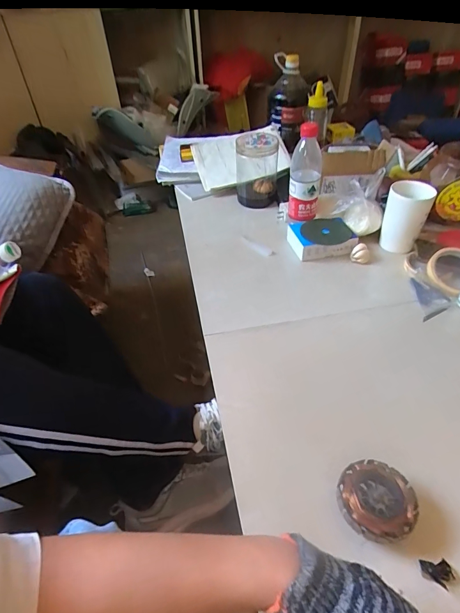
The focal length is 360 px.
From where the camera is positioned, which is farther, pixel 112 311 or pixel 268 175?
pixel 112 311

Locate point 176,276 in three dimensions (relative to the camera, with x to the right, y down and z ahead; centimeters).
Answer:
(-19.3, -10.8, 130.1)

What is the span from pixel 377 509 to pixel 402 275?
434 millimetres

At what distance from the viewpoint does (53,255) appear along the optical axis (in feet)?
2.763

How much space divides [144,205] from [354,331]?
4.280 ft

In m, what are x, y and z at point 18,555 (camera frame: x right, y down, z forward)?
(-0.149, 0.176, 0.257)

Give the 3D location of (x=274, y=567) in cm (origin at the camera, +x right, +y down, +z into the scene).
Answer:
(3.0, 17.7, 24.7)

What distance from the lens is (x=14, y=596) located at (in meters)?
0.238

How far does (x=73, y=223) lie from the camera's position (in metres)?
0.929

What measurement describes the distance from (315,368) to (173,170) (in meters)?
0.656

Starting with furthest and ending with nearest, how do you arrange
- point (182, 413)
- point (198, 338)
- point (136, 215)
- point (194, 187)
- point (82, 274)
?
1. point (136, 215)
2. point (198, 338)
3. point (194, 187)
4. point (82, 274)
5. point (182, 413)

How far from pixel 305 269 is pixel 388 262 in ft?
0.520

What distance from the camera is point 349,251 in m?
0.726

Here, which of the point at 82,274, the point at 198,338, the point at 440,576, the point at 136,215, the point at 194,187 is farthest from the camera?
the point at 136,215

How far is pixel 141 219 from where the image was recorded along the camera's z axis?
1.605m

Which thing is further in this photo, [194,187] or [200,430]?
[194,187]

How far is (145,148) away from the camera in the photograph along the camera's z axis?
1497 mm

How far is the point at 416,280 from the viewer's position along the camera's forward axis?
0.658 meters

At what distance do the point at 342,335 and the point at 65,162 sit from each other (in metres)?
1.382

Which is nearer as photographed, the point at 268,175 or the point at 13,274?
the point at 13,274

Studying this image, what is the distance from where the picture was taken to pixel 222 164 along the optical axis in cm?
94.5

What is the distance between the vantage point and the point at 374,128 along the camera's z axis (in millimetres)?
947

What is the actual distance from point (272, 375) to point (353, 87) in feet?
6.471
